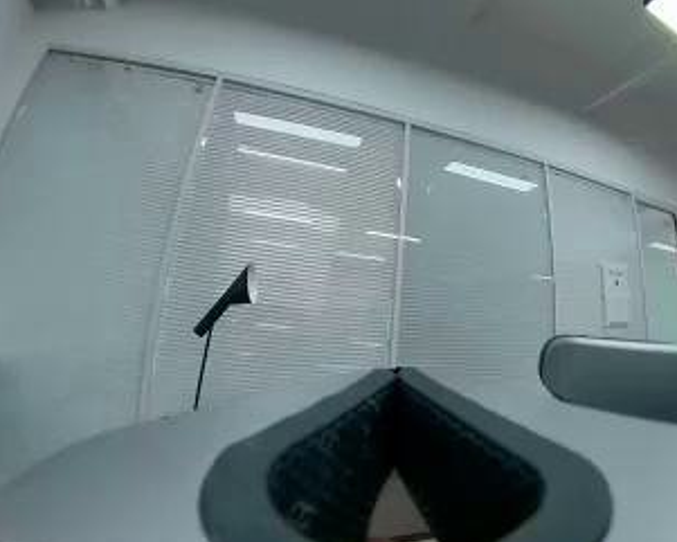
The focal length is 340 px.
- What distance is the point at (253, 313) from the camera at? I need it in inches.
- 60.2 inches from the camera.
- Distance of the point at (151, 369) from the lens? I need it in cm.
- 141.6 centimeters from the camera.
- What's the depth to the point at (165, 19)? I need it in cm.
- Estimated at 153.8 centimeters.
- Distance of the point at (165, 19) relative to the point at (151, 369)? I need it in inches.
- approx 72.1 inches
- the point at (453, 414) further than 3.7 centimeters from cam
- yes
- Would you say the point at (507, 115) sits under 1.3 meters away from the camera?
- no
